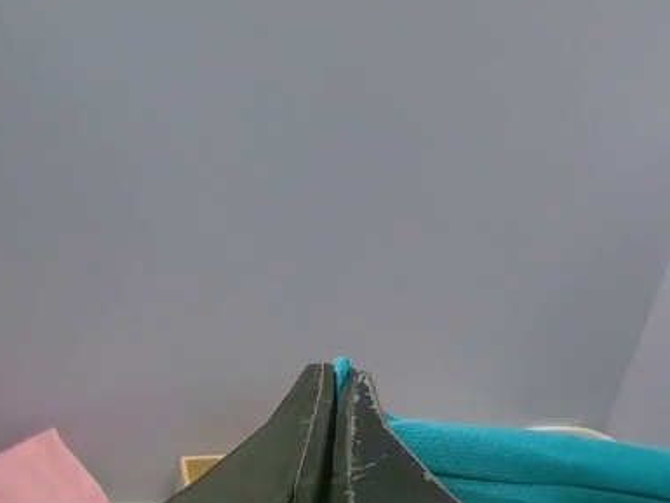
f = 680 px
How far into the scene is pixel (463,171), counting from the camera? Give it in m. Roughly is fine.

0.94

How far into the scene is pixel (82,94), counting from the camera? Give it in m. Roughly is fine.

0.76

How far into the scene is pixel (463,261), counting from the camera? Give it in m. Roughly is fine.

1.00

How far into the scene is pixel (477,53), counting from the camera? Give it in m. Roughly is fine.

0.88

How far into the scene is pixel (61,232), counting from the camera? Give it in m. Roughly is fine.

0.81

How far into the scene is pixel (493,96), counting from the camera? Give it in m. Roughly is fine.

0.91

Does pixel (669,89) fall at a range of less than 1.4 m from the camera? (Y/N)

Y

